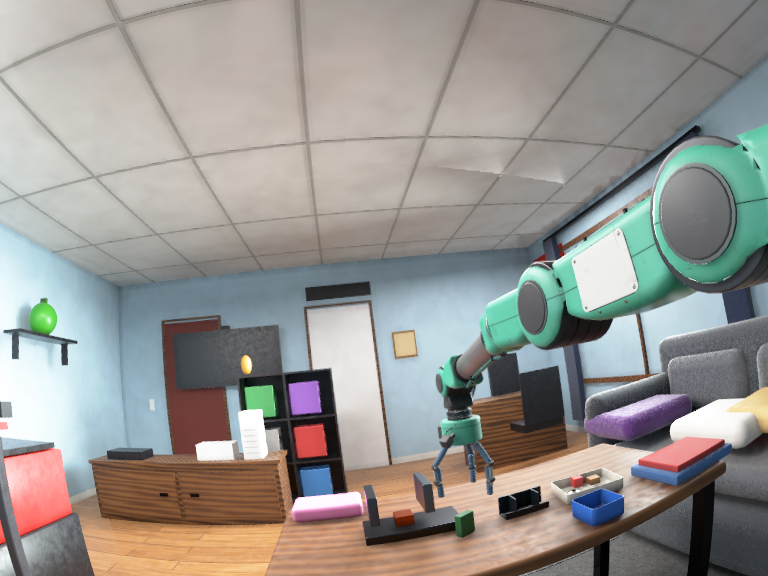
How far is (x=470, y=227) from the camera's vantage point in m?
4.448

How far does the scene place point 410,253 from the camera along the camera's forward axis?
517.6cm

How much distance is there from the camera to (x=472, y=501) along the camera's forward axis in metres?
1.056

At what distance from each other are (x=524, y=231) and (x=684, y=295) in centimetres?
480.8

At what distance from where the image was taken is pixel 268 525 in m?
2.717

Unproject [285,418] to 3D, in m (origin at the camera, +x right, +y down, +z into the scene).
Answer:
(-0.911, 1.207, 3.404)

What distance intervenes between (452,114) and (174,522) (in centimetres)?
387.3

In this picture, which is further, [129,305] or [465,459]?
[129,305]

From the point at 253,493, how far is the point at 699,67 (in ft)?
15.033

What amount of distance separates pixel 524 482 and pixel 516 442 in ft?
9.750

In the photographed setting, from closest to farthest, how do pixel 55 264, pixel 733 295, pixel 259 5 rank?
1. pixel 259 5
2. pixel 733 295
3. pixel 55 264

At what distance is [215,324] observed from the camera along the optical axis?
476.2cm

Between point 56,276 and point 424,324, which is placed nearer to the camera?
point 56,276

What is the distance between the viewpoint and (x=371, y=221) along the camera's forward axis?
3.921m

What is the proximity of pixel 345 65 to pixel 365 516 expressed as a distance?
197.7cm

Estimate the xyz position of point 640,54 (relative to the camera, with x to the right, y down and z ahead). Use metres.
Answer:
(1.522, -1.385, 1.678)

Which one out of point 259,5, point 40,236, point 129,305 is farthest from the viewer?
point 129,305

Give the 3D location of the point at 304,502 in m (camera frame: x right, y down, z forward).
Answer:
(-0.252, 0.680, 1.095)

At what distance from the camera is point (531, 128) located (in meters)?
2.505

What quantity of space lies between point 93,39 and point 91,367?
3995 millimetres

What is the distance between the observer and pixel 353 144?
2524 mm

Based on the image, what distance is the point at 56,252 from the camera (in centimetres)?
319.2

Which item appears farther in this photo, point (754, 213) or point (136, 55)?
point (136, 55)
